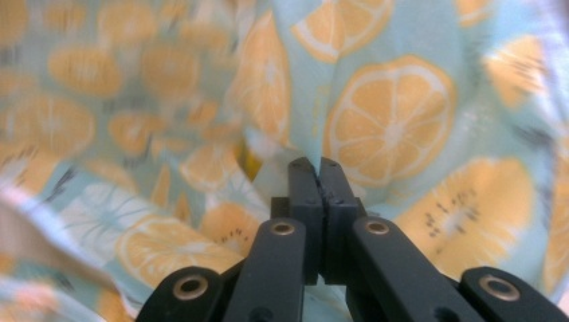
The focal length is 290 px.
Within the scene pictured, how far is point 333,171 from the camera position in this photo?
3.96 inches

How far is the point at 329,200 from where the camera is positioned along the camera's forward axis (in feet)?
0.266

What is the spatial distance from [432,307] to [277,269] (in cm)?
2.8

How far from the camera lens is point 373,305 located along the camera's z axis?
0.213 feet

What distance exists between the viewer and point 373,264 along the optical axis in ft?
0.197

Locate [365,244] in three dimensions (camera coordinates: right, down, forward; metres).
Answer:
(0.019, 0.019, 0.065)

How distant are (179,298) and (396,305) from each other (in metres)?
0.039

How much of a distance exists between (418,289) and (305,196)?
38mm

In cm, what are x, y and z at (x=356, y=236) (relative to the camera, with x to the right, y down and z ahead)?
(1.7, 1.8, 6.9)

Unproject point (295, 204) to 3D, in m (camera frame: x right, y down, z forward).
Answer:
(0.003, 0.012, 0.079)

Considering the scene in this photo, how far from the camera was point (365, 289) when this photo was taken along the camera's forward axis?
0.068 metres

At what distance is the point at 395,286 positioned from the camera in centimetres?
5.3

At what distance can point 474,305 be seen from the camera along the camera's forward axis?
0.054 meters

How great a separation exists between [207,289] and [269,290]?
1.3cm

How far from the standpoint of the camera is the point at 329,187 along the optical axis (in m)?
0.089

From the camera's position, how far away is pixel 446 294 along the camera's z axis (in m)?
0.051
